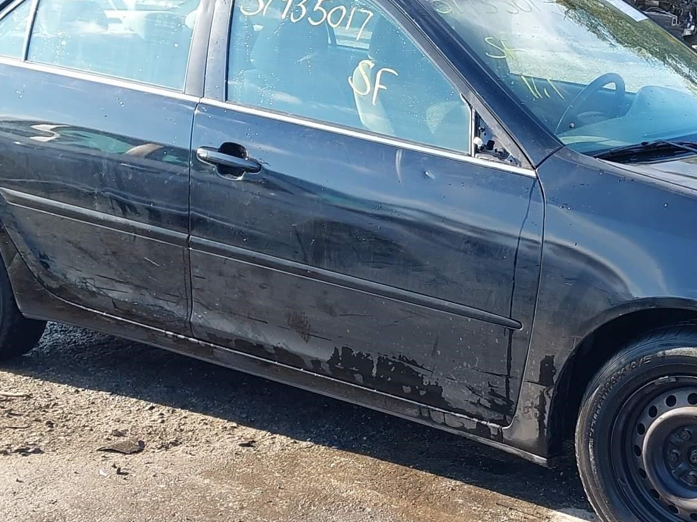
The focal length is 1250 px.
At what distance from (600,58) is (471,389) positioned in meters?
1.30

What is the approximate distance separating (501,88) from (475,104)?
10 cm

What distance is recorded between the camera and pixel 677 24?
2020 centimetres

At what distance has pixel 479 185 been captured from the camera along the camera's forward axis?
365 centimetres

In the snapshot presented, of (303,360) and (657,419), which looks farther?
(303,360)

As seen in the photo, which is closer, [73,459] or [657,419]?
[657,419]

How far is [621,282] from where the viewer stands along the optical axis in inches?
134

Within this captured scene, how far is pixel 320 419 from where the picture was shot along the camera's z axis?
15.4 feet

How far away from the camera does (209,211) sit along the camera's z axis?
4186mm

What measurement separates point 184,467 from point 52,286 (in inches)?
35.7

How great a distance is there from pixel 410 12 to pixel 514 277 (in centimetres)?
94

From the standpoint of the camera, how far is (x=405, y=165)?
12.4 feet

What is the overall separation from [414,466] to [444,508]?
13.4 inches

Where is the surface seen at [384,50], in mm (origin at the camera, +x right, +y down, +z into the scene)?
(117, -660, 3975)

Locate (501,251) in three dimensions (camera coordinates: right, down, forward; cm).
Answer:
(44, -3, 359)

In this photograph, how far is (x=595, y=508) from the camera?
365 cm

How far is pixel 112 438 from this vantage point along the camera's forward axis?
453 centimetres

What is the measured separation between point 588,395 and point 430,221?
69 centimetres

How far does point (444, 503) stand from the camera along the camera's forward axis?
13.1ft

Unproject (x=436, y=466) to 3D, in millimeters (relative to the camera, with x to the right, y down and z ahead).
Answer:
(301, 708, 4284)
